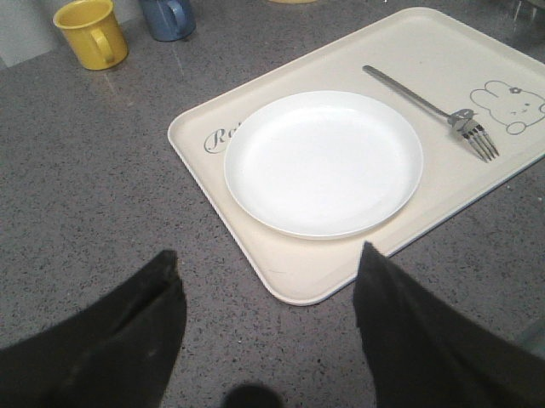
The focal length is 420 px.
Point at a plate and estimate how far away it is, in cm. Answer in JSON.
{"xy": [322, 165], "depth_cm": 40.5}
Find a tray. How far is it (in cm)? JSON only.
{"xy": [456, 67], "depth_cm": 47.9}
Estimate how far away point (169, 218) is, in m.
0.390
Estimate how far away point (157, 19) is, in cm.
56.9
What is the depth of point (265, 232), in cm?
36.6
